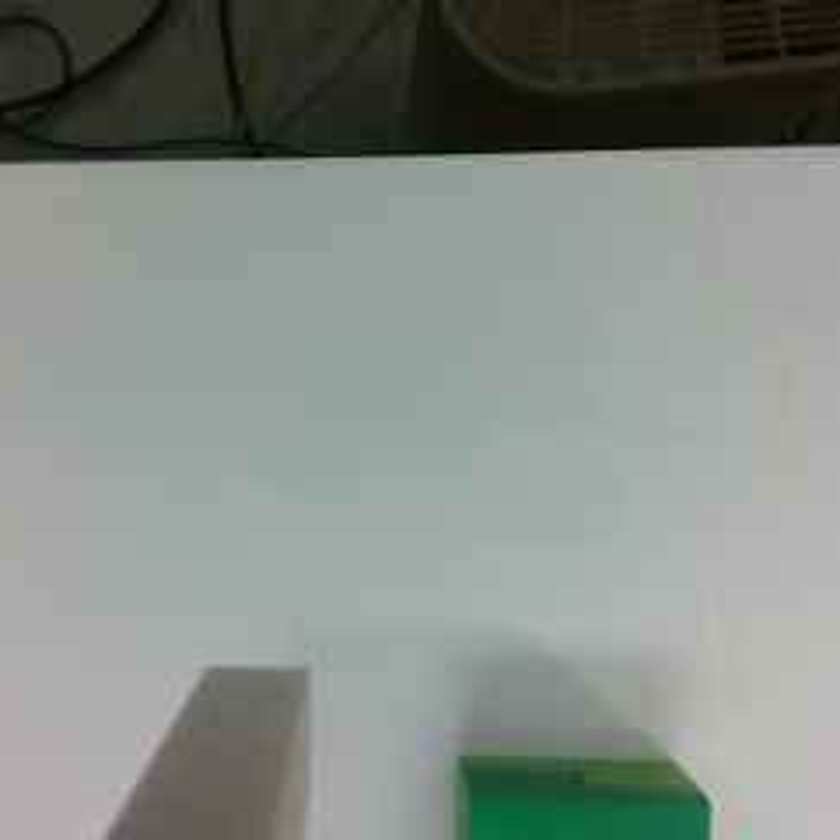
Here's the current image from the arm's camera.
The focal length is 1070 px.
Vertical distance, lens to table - 11.6 in.
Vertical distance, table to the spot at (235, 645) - 0.0 in.
